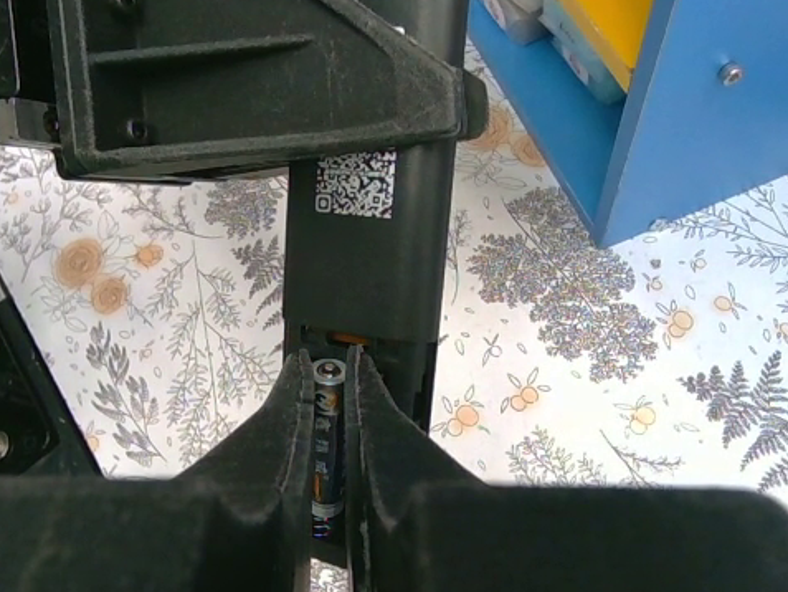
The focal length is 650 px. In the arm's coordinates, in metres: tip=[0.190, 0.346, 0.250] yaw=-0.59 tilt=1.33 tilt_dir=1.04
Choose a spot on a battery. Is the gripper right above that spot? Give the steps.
Battery: pixel (329, 371)
Spot straight below the gripper: (333, 370)
Gap right in the picture ≈ -0.001 m
Gap up in the picture ≈ -0.001 m
Picture right, in the arm's axes = (cos(yaw), sin(yaw)) = (cos(-0.59), sin(-0.59)) = (0.831, -0.556)
Picture up, in the arm's axes = (-sin(yaw), cos(yaw)) = (0.556, 0.831)
Move = gap right * picture right + gap up * picture up = -0.001 * (0.831, -0.556) + (-0.001) * (0.556, 0.831) = (-0.001, 0.000) m
Target = tip + move = (0.190, 0.346) + (-0.001, 0.000) = (0.189, 0.346) m
Length of the move = sqrt((-0.001)^2 + 0.000^2) = 0.001 m
Lined up (within 0.02 m)? 0.001 < 0.02, so yes
